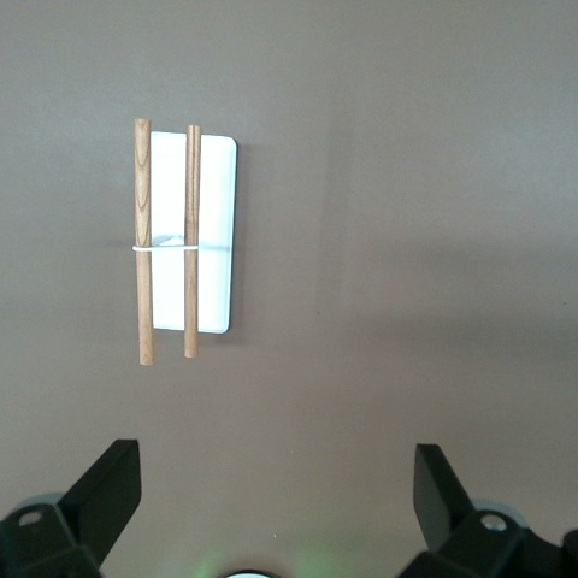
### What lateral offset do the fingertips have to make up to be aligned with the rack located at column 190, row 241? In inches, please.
4.3in left

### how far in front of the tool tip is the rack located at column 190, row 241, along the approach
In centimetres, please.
about 32.1cm

